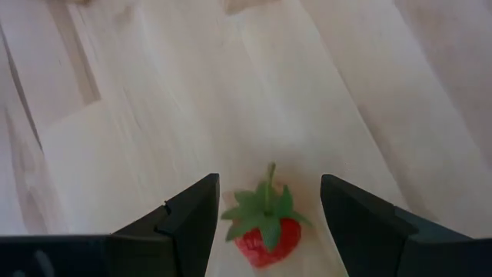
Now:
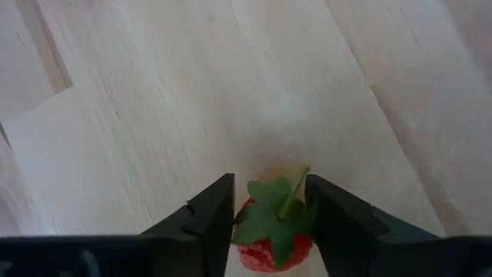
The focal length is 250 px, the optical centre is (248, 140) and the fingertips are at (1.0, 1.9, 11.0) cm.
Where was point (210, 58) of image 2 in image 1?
[220, 78]
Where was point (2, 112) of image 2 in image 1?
[38, 119]
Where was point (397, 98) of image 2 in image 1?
[380, 118]
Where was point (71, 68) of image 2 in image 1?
[101, 83]
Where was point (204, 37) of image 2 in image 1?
[216, 59]
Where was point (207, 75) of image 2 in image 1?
[217, 93]
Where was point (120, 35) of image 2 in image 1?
[144, 55]
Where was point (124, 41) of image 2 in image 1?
[147, 61]
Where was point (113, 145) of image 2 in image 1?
[133, 152]
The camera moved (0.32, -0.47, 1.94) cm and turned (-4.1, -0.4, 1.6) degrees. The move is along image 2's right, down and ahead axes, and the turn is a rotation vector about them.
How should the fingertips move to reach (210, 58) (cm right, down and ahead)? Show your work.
Match in image 1: (220, 78)
Lens distortion: small
Without the rotation = (220, 78) rotated by (4.1, 0.4, -1.6) degrees = (219, 59)
Disparity in x = 219 - 210 = 9 px, too small to triangulate
Estimated depth: about 13.1 cm
Right of the camera = (x - centre x) * depth / focal length = (210 - 248) * 13.1 / 250 = -2.0 cm
Down from the camera = (y - centre y) * depth / focal length = (58 - 140) * 13.1 / 250 = -4.3 cm
Offset = (right, down, depth) - fingertips = (-2.0, -4.3, 13.1) - (1.0, 1.9, 11.0) = (-3.0, -6.2, 2.1) cm
Between the fingers? no
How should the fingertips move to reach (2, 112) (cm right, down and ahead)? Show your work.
Match in image 1: (38, 119)
Lens distortion: small
Without the rotation = (38, 119) rotated by (4.1, 0.4, -1.6) degrees = (39, 107)
Disparity in x = 39 - 2 = 37 px
Pixels from centre = 39 - 248 = -209 px
Depth = (focal length * move right - pixels from centre * move ahead) / disparity = (250 * 0.32 - (-209) * 1.94) / 37 = (80 - (-405.46)) / 37 = 485.46 / 37 = 13.1 cm
Right of the camera = (x - centre x) * depth / focal length = (2 - 248) * 13.1 / 250 = -12.9 cm
Down from the camera = (y - centre y) * depth / focal length = (112 - 140) * 13.1 / 250 = -1.5 cm
Offset = (right, down, depth) - fingertips = (-12.9, -1.5, 13.1) - (1.0, 1.9, 11.0) = (-13.9, -3.4, 2.1) cm
Between the fingers? no
